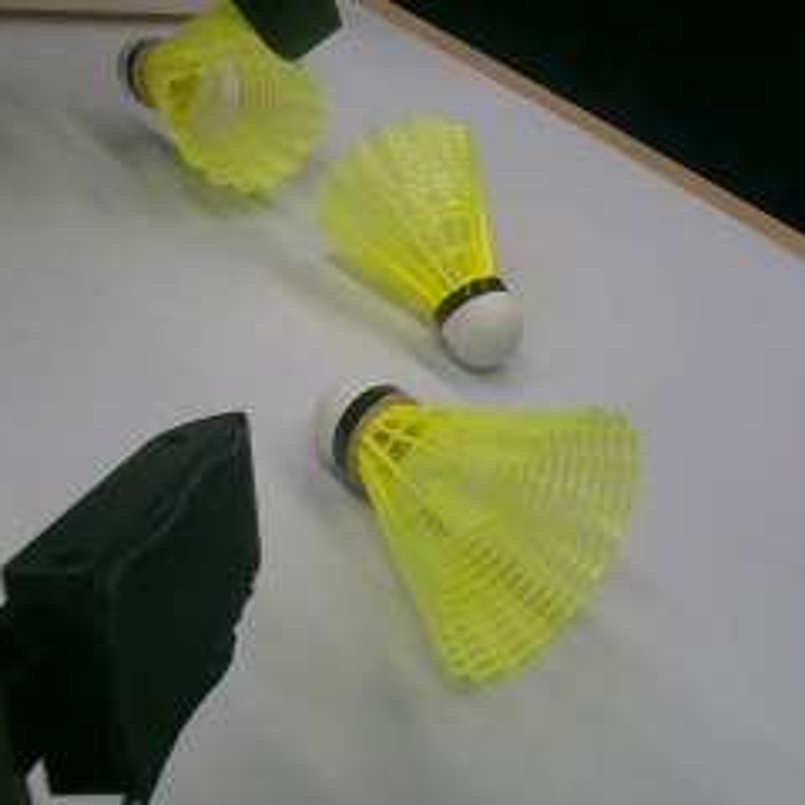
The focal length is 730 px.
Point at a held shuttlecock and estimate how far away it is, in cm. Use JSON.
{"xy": [226, 85], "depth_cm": 26.9}
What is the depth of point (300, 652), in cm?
15.6
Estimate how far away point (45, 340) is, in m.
0.202
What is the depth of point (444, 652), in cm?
15.3
